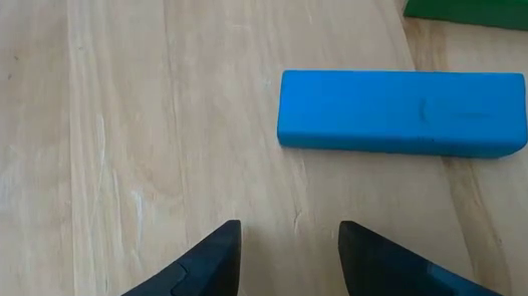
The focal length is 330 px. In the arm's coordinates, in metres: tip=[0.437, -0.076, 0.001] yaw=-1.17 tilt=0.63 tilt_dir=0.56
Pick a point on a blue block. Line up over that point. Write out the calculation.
Blue block: pixel (401, 113)
Going straight down, the gripper lands at: (290, 242)
Error right in the image ~ 0.037 m
Error up in the image ~ 0.038 m
Image right, in the arm's axes = (cos(yaw), sin(yaw)) = (cos(-1.17), sin(-1.17)) = (0.390, -0.921)
Image up, in the arm's axes = (-sin(yaw), cos(yaw)) = (0.921, 0.390)
Move = error right * image right + error up * image up = 0.037 * (0.390, -0.921) + 0.038 * (0.921, 0.390) = (0.049, -0.019) m
Goal = tip + move = (0.437, -0.076) + (0.049, -0.019) = (0.486, -0.095) m
Length of the move = sqrt(0.049**2 + (-0.019)**2) = 0.053 m
Lined up before moving (within 0.02 m)? 0.053 >= 0.02, so no
